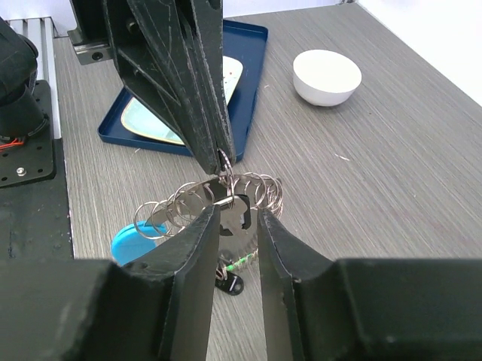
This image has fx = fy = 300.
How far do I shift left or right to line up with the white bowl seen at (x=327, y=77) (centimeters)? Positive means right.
14.7

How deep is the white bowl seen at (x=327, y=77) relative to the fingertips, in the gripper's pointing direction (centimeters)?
37.8

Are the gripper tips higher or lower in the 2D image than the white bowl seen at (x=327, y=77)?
lower

